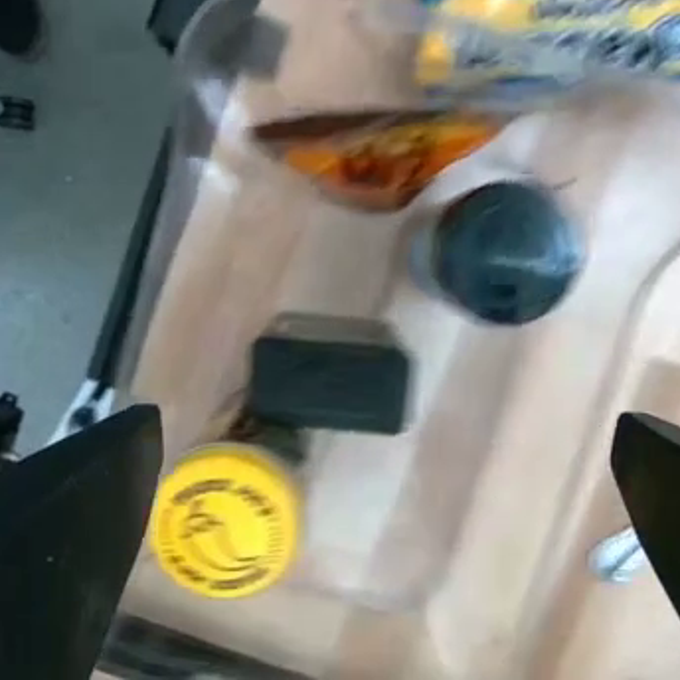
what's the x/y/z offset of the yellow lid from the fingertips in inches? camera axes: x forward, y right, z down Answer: 3.6, -1.8, 1.8
